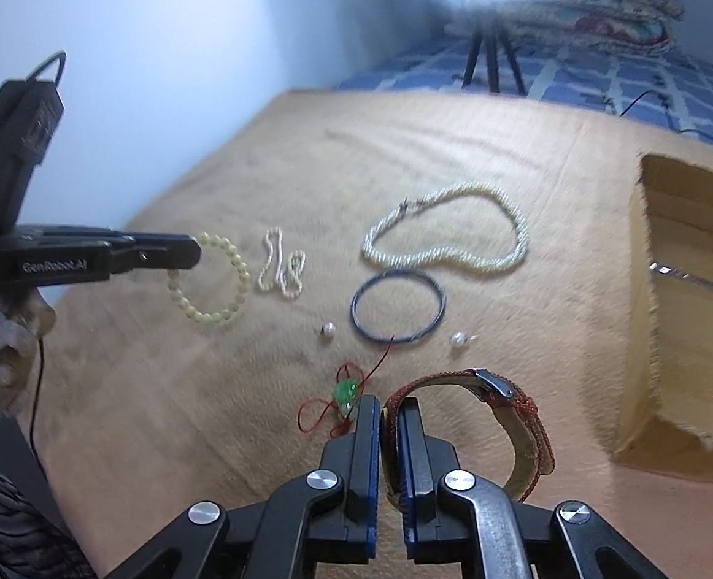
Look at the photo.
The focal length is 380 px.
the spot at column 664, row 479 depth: 14 centimeters
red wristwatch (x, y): column 501, row 407
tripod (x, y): column 491, row 56
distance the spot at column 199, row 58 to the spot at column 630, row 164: 67 centimeters
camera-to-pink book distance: not found
